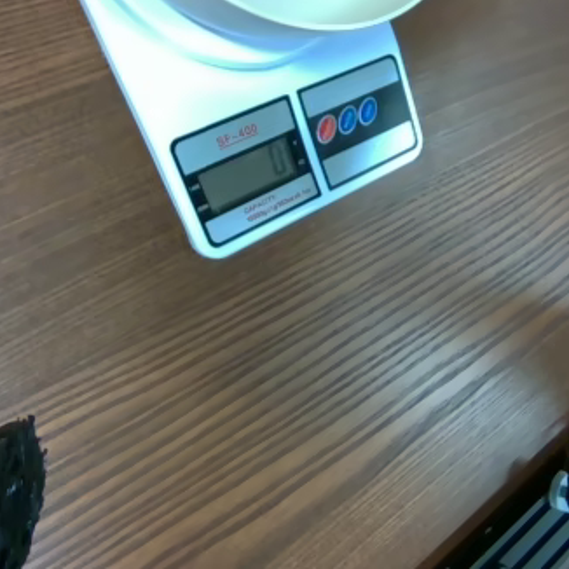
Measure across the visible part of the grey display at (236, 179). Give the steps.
Actual span ≈ 4.9 cm
Edge pixels: (204, 195), (290, 155)
Apparent span = √((290 − 204)² + (195 − 155)²) = 95 px
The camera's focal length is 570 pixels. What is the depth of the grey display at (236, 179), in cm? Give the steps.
Depth = focal length × actual span ÷ apparent span = 570 × 4.9 ÷ 95 = 29.4 cm
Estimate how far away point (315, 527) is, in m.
0.325
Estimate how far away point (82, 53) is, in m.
0.259
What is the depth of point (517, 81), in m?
0.391
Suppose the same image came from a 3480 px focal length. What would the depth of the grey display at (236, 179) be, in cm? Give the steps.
Depth = focal length × actual span ÷ apparent span = 3480 × 4.9 ÷ 95 = 179.5 cm
